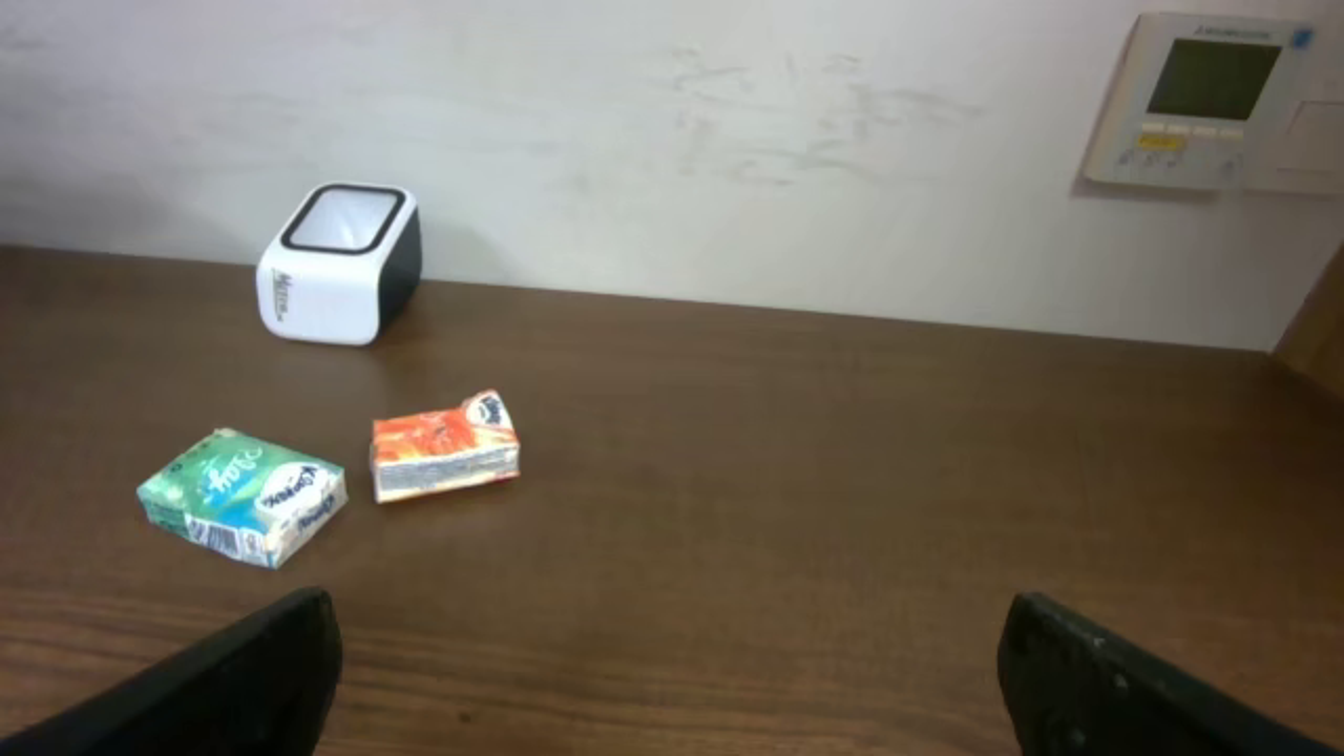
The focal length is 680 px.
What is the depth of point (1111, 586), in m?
0.35
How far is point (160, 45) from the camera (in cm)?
54.2
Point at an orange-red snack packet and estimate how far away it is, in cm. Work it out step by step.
Position in the image: (446, 450)
Edge pixels: (373, 459), (513, 431)
Span in the image = sqrt((513 - 373)^2 + (459 - 431)^2) = 143 px
Real span: about 7.2 cm
Distance from the camera = focal length * real span / span in the image = 680 * 7.2 / 143 = 34.2 cm
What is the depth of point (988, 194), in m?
0.58
